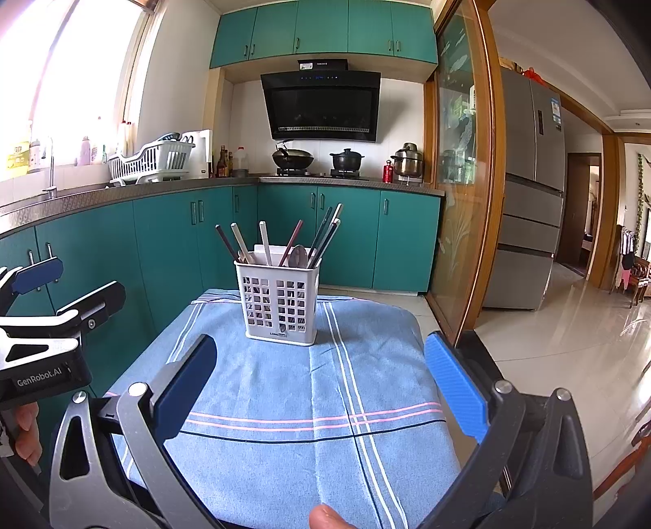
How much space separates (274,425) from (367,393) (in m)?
0.15

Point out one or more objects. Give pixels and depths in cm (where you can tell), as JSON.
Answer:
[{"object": "fridge", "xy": [529, 195], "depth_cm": 125.3}, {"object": "glass sliding door", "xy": [460, 183]}, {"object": "metal spoon", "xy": [298, 256], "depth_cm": 44.3}, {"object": "blue striped cloth", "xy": [293, 391], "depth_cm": 34.7}, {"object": "white slotted utensil holder", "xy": [280, 303], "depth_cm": 43.2}, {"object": "wok", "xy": [293, 159], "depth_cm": 171.1}]

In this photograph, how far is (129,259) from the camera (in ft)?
2.05

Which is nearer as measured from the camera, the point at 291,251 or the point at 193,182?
the point at 291,251

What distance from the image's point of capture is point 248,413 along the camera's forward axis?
0.972 feet

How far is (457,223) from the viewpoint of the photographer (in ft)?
4.32

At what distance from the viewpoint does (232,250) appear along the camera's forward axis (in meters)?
0.41

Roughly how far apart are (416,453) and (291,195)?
1622 millimetres

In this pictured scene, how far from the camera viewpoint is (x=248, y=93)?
1877 mm

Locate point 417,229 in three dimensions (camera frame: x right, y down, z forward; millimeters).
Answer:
(649, -240, 1624)

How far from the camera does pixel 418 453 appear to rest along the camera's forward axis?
232mm

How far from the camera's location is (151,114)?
1.06m

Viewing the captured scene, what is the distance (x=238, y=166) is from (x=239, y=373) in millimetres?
1735

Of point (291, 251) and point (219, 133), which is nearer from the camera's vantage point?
point (291, 251)

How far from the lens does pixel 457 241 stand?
1305 millimetres

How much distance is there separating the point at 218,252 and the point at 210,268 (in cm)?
10.9

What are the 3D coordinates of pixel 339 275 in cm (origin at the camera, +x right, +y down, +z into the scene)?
(12.3, 8.1, 180.3)

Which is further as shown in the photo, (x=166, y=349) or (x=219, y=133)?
(x=219, y=133)
